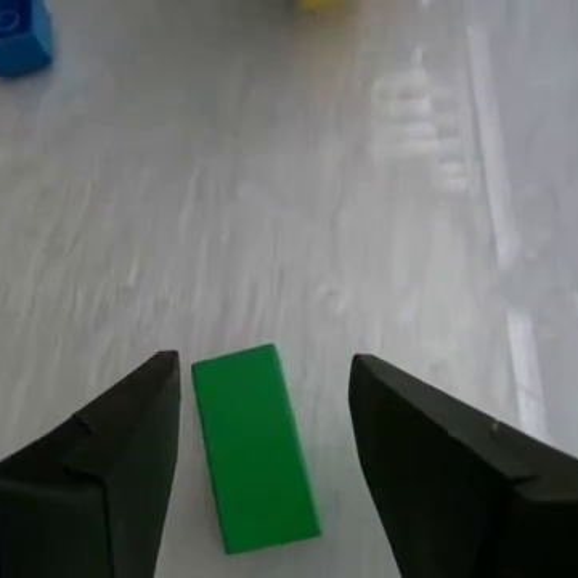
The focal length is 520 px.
> To pick up the long green plastic brick, how wide is it across?
About 1.2 in.
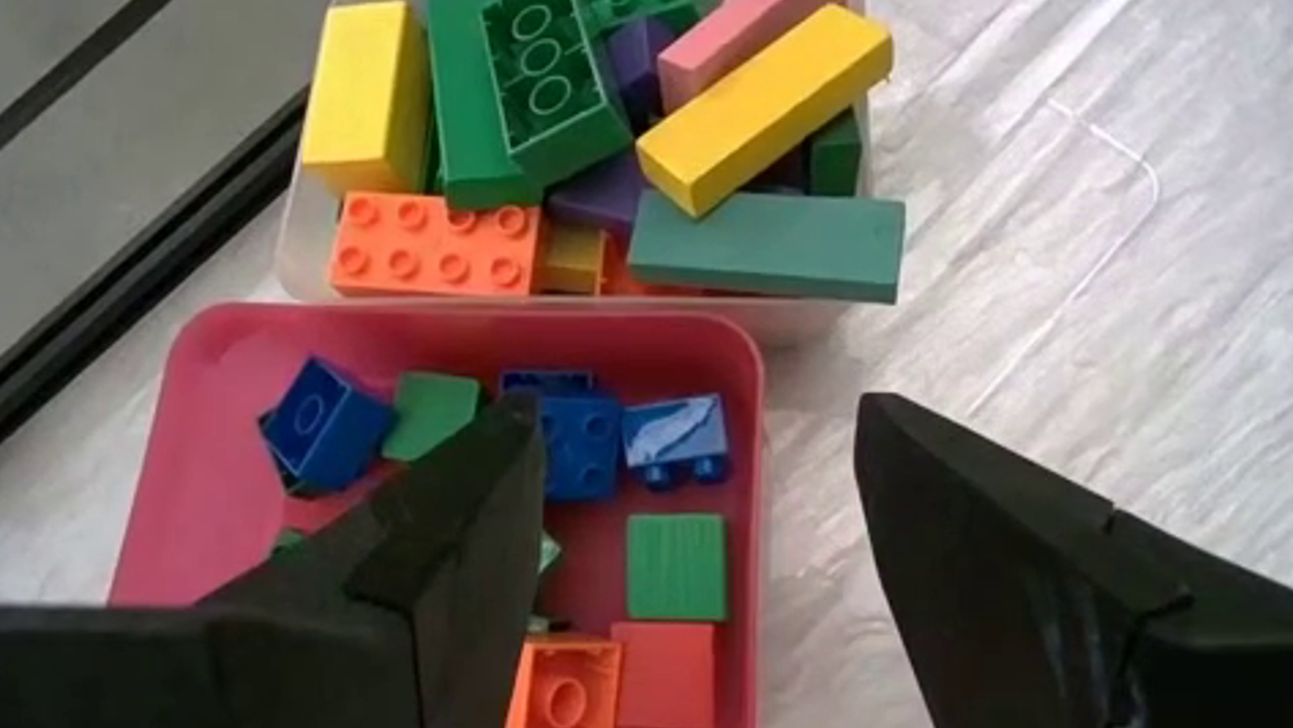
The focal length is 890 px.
> To pick up the flat dark green bar near column 765, row 238, how wide is it across?
About 1.1 in.
